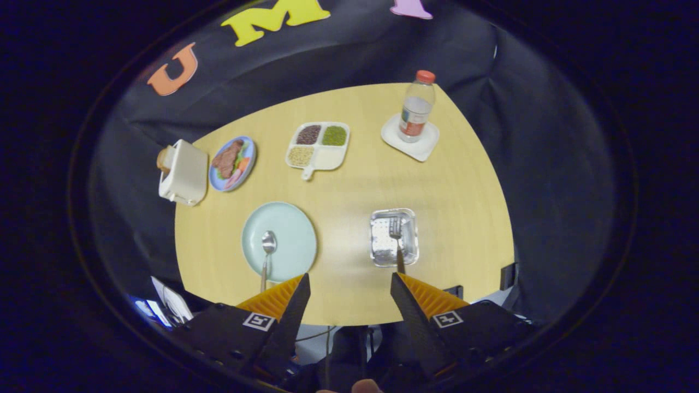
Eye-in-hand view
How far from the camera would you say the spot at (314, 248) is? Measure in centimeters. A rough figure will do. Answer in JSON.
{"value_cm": 35}
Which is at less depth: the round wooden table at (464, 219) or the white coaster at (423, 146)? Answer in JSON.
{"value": "round wooden table"}
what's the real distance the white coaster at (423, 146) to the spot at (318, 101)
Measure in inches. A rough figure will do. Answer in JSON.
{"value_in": 16}
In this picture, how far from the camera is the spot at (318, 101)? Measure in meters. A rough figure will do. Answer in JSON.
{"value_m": 0.51}
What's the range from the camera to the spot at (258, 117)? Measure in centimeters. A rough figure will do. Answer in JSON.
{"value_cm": 54}
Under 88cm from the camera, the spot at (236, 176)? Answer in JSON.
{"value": true}
